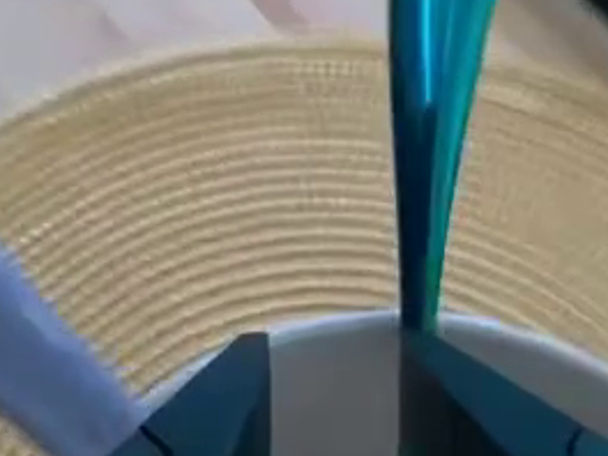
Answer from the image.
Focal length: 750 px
Q1. If you measured from the camera, would the point at (270, 139) or the point at (537, 422) be closer? Answer in JSON.
A1. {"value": "point at (537, 422)"}

Q2. Please report the distance between the lens and the point at (378, 196). (in mm) No need to be exact. Answer in JSON.
A2. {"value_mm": 231}

Q3. Work out how far the point at (537, 422) is from the point at (378, 196). (in mm) No need to be exact. Answer in JSON.
A3. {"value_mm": 158}

Q4. Tell me the distance from the viewpoint to the point at (378, 282). (in mm) No need to be exact. Answer in JSON.
A4. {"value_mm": 220}

Q5. Along the viewing direction, how far away is the point at (374, 164) in mm? No need to be exact. Answer in JSON.
A5. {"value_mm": 236}

